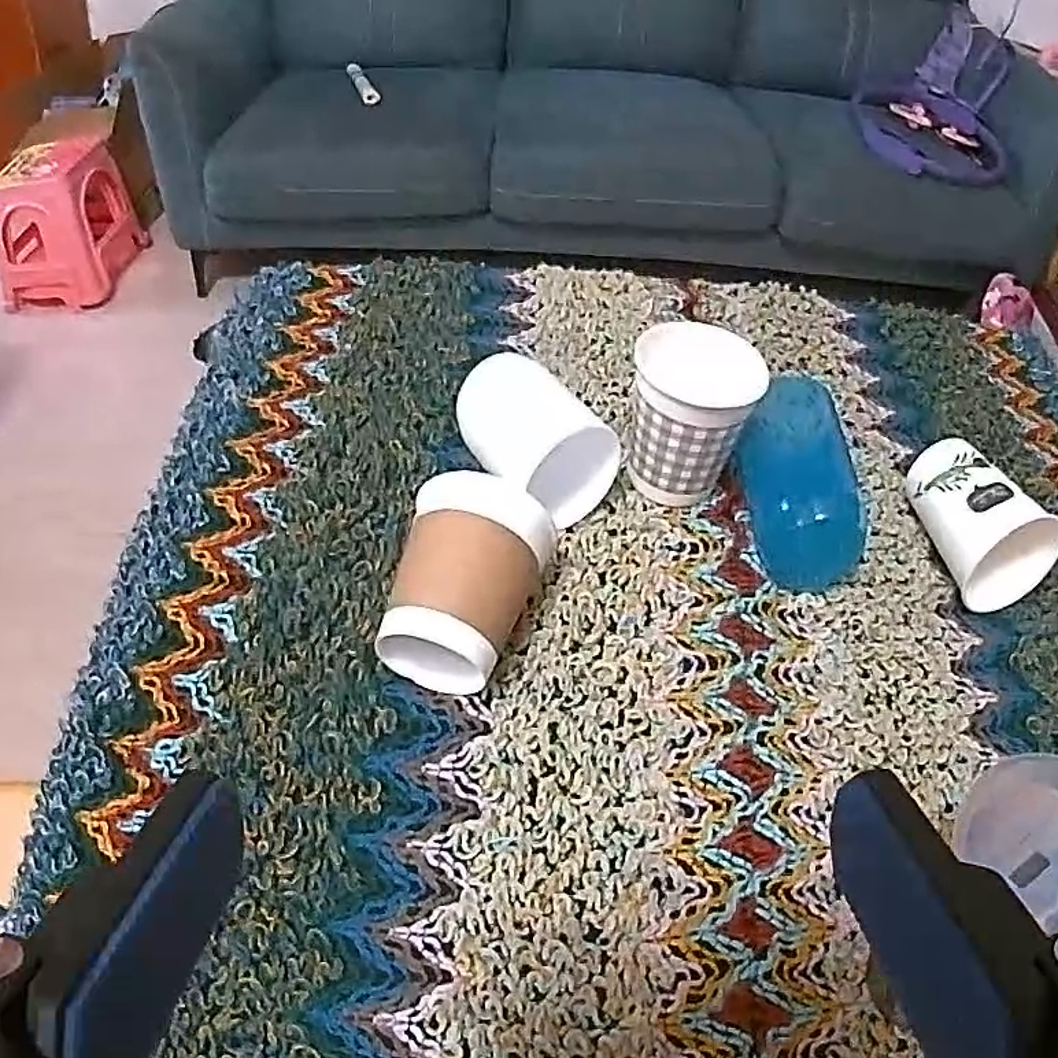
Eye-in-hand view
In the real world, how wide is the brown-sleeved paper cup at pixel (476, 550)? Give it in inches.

2 inches

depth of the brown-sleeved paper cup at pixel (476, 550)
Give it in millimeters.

366 millimeters

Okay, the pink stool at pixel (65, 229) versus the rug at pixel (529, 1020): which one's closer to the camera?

the rug

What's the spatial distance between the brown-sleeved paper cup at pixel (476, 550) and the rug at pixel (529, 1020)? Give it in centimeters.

20 centimeters

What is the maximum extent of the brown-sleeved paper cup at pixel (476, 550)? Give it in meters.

0.10 meters

